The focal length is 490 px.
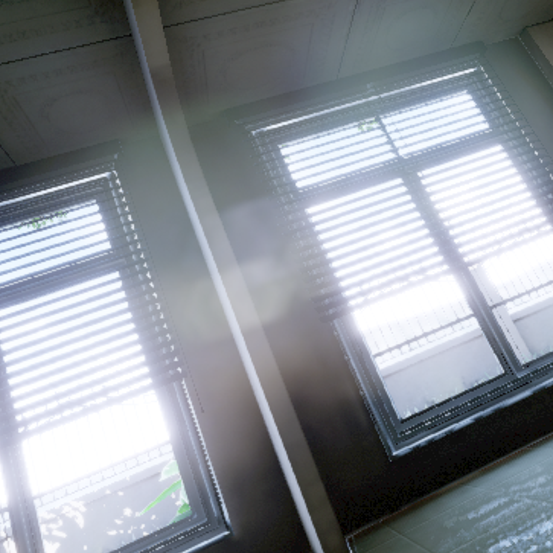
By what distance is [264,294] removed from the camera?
10.2 ft

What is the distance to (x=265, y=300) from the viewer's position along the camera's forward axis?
3113 mm

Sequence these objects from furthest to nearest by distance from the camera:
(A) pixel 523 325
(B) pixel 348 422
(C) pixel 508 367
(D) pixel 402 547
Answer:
(A) pixel 523 325 > (C) pixel 508 367 > (B) pixel 348 422 > (D) pixel 402 547

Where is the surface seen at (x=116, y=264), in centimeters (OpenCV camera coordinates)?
(-102, -9, 316)

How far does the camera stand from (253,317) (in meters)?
2.25

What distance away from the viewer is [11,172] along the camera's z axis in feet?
10.5

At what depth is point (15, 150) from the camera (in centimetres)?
307

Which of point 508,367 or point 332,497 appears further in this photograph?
point 508,367

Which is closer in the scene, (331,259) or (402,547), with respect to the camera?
(402,547)

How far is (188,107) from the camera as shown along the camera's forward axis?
3.28m

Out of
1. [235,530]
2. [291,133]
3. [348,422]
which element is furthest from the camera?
[291,133]

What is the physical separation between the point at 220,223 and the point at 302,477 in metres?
1.21

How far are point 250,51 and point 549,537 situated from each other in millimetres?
2874

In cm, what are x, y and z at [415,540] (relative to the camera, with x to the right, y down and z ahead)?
(62, 117, 222)

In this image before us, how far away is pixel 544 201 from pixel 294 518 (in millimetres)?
2711

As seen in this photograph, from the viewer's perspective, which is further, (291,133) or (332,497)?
(291,133)

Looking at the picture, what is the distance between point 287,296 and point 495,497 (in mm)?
1561

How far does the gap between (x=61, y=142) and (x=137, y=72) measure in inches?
28.9

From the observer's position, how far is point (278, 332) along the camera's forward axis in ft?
10.0

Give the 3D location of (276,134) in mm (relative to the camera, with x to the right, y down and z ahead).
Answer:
(5, -1044, 3519)

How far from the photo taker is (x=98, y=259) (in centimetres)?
317

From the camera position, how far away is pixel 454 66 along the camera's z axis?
377cm

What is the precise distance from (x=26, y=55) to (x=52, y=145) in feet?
2.48
